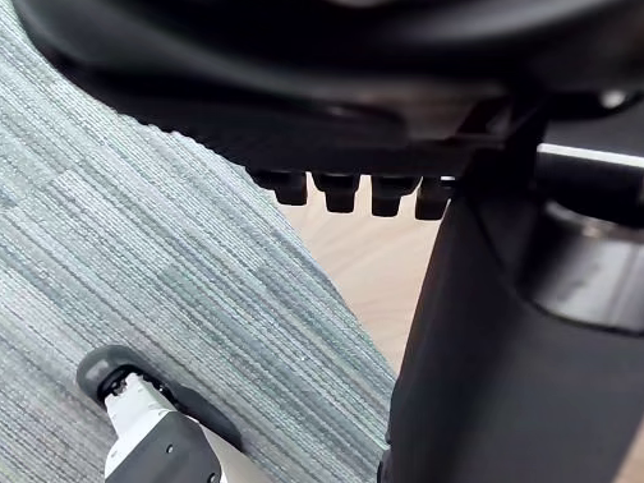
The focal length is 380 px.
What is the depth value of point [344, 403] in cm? Roughly 48.5 centimeters from the viewpoint.
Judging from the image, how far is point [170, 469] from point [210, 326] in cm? About 22.0 centimeters, straight-line.
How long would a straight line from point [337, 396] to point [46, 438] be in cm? The distance is about 31.0 centimeters.
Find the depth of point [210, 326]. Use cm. 47.8 centimeters or so.
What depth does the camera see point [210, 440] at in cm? Estimated at 27.8 centimeters.
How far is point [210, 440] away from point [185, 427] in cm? That's roughly 2.7 centimeters.
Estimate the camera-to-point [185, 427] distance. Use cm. The depth is 29.4 centimeters.
